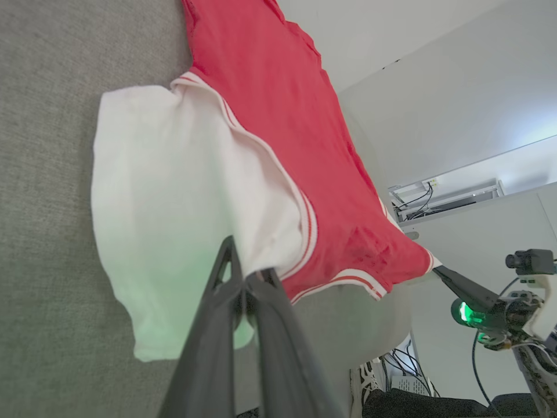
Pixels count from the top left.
**how far past the point at [132, 191] is the point at [470, 389], depth-wise
Use a full sentence.**
The depth gap between the point at [132, 191] and the farther point at [470, 389] is 36.6 in.

**Order the point at [123, 72] and the point at [168, 253] by distance to the camera: which is closest? Use a full sentence.**
Between the point at [123, 72] and the point at [168, 253], the one more in the foreground is the point at [168, 253].

**I want to know how far the point at [33, 205] is from the camera. Use a full sentence.**
The estimated depth of the point at [33, 205] from the camera is 4.4 in.

**Find the distance between the point at [29, 291] and the camera. Tell me briefly.**
The point at [29, 291] is at a depth of 4.3 in.

**From the camera, how far is the point at [532, 175]? Use a full sentence.**
The point at [532, 175] has a depth from the camera of 57.4 in.

**How far apart, point to point, are the point at [470, 389] and the point at [123, 72]? Use a full sentence.**
Measured in 3D, the distance from the point at [470, 389] to the point at [123, 72] is 54.3 in.

